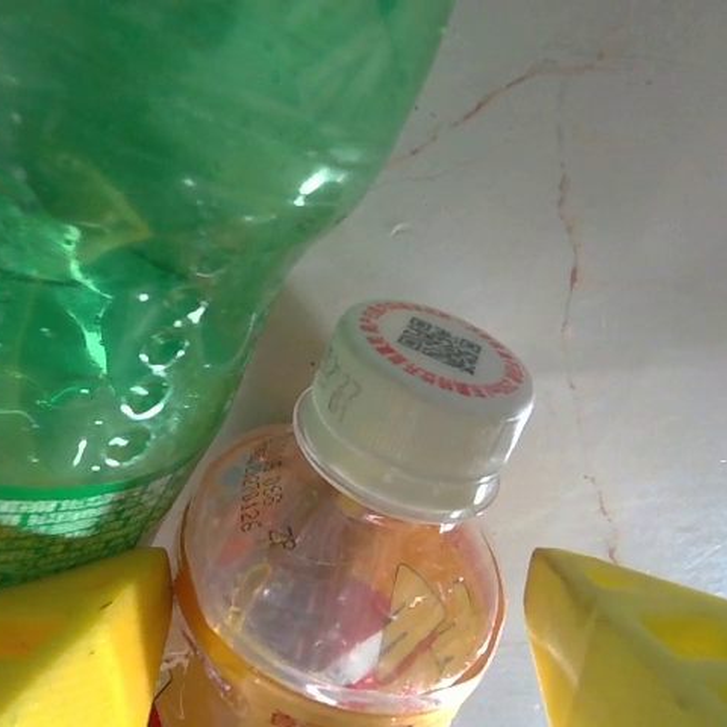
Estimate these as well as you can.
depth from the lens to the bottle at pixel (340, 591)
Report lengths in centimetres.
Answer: 8.4 cm
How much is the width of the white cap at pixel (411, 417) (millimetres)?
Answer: 29 mm
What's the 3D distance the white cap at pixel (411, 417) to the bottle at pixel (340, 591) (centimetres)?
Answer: 2.8 cm
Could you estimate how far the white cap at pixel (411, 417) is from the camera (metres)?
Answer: 0.077 m
